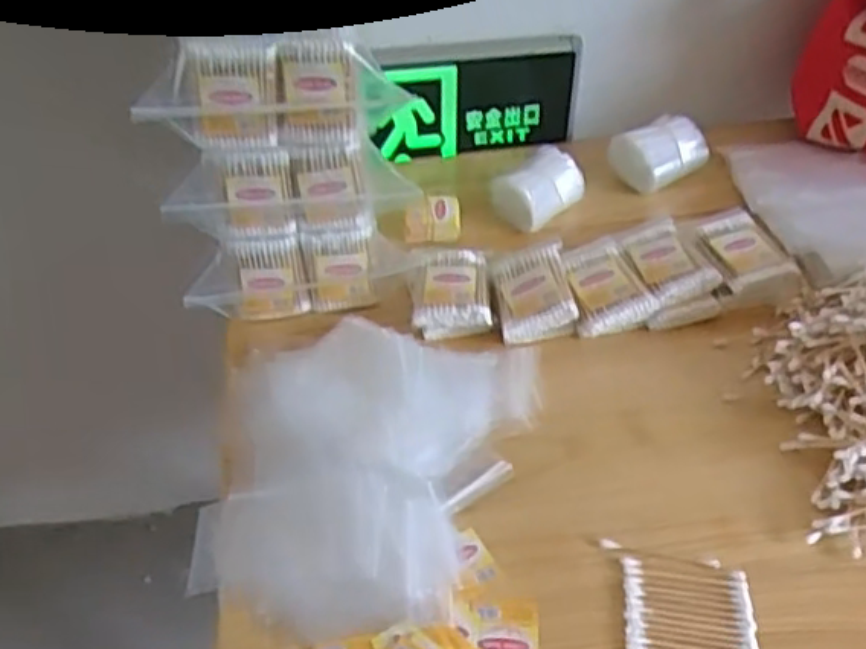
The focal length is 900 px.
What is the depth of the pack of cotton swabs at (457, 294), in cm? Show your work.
Endpoints: (452, 249), (452, 338)
Physical size ~ 6.9 cm
Apparent size = 338 - 249 = 89 px
Depth = focal length * physical size / apparent size = 900 * 6.9 / 89 = 69.8 cm
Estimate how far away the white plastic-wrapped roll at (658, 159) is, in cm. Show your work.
Endpoints: (614, 172), (703, 135)
Physical size ~ 8.8 cm
Apparent size = sqrt((703 - 614)**2 + (172 - 135)**2) = 96 px
Depth = focal length * physical size / apparent size = 900 * 8.8 / 96 = 82.5 cm
